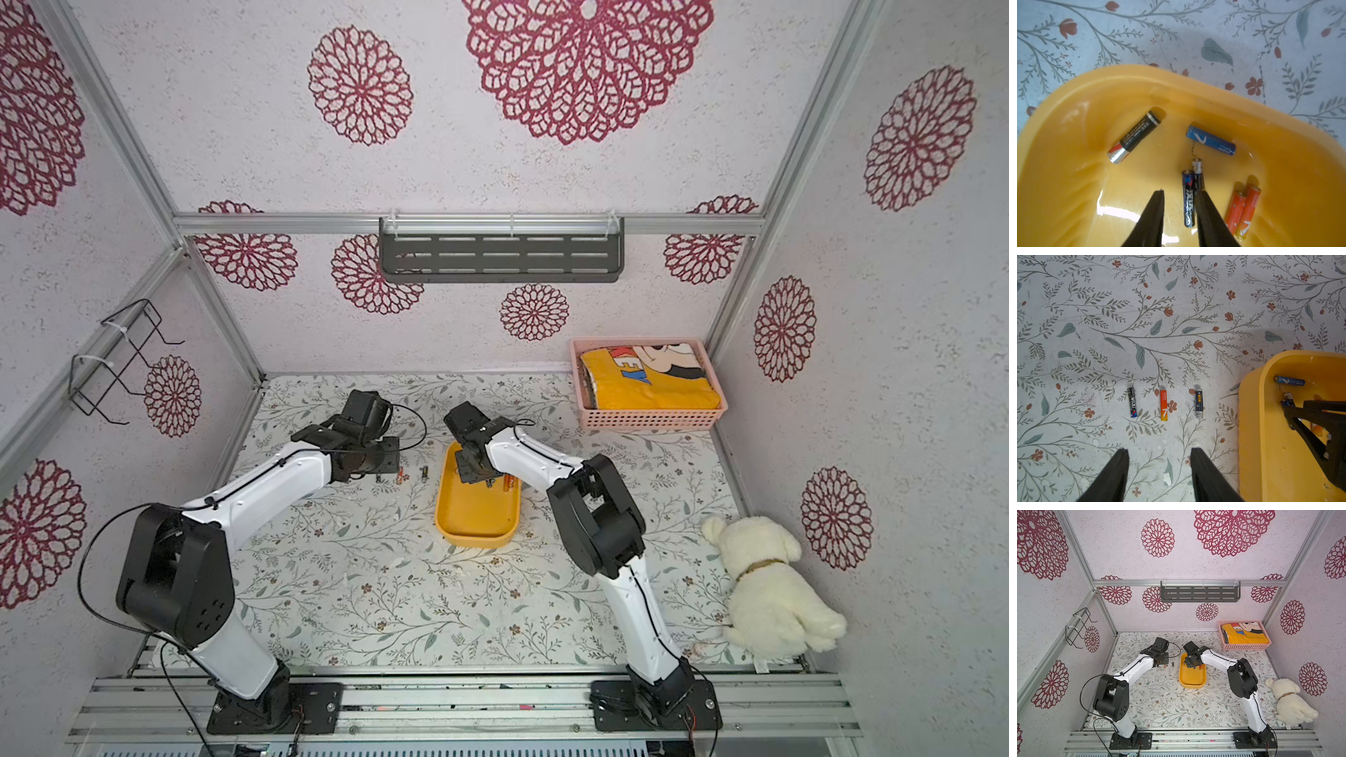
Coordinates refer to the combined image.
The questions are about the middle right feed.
**For this image, determine the depth of the black battery near (1131, 402). Report lengths in cm. Just the number.**
19.8

**I want to know how far pixel (1107, 307) is from the camera. Report lengths in cm. Just the number.**
22.0

**So is pixel (1310, 340) further from the camera than 20 cm, would you say? True or false?**
true

**Checking: how far is pixel (1029, 274) from my camera right now? Report lengths in cm. Just the number.**
20.6

